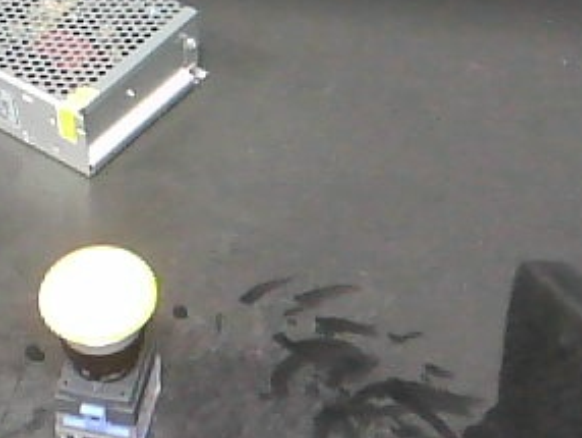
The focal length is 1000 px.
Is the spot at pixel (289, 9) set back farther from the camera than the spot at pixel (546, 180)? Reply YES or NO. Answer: YES
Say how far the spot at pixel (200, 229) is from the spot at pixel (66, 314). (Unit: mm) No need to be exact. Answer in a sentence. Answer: distance from the spot at pixel (200, 229) to the spot at pixel (66, 314) is roughly 136 mm
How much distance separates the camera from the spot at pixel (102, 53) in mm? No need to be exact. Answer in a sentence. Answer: In this image, the depth of the spot at pixel (102, 53) is roughly 484 mm.
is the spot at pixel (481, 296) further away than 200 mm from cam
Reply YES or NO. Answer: YES
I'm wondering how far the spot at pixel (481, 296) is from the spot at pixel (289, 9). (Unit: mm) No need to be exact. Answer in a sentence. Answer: Taking depth into account, the spot at pixel (289, 9) and the spot at pixel (481, 296) are 222 mm apart.
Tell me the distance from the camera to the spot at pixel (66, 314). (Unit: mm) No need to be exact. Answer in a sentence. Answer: The range from the camera to the spot at pixel (66, 314) is 330 mm.
